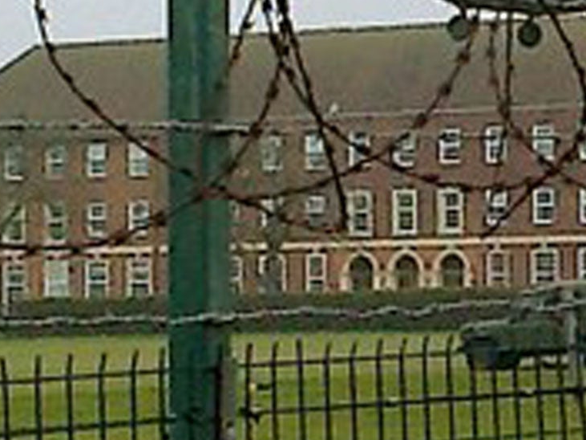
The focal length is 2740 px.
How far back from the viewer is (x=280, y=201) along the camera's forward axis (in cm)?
483

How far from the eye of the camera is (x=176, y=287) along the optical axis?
4.75 m

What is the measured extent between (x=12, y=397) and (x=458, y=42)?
4.07 feet

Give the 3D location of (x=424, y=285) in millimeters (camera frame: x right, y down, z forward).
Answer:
(467, 233, 9730)

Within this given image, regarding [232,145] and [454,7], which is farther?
[454,7]

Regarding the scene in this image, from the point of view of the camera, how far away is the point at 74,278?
5.70 meters

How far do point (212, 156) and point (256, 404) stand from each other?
0.67 metres

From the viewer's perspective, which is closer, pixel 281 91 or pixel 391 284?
pixel 281 91

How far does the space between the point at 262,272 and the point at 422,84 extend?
88 centimetres

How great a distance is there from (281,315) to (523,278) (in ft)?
22.5

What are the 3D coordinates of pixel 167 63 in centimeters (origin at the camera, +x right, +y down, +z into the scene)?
(-22, -27, 479)

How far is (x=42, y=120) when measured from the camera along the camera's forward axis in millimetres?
4870

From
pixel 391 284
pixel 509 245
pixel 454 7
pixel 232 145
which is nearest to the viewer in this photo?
pixel 232 145

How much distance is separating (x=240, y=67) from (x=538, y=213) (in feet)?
8.74

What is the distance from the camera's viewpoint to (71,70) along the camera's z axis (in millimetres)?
4842

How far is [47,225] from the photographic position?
208 inches

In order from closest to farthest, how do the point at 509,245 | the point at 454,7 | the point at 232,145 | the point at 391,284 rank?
the point at 232,145
the point at 454,7
the point at 391,284
the point at 509,245

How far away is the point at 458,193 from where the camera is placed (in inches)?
230

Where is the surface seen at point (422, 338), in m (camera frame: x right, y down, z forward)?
(0.29, 0.27, 6.17)

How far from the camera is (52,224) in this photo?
5.24 meters

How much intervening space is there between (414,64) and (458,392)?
3.81ft

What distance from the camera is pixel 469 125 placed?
20.2ft

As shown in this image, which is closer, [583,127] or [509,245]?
[583,127]
